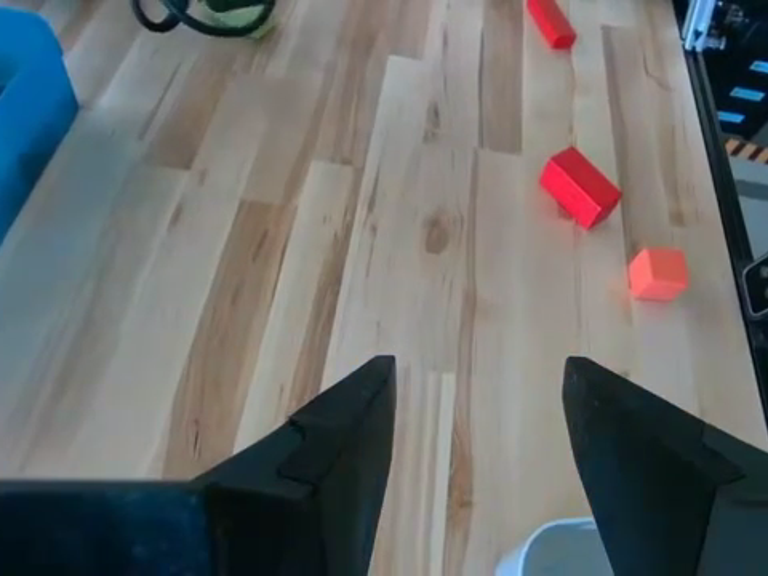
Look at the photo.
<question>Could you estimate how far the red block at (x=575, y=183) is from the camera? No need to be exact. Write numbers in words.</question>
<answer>sixteen inches</answer>
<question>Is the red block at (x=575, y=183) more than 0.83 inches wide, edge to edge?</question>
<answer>yep</answer>
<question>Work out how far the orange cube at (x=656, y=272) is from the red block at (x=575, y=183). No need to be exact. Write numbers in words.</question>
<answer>four inches</answer>
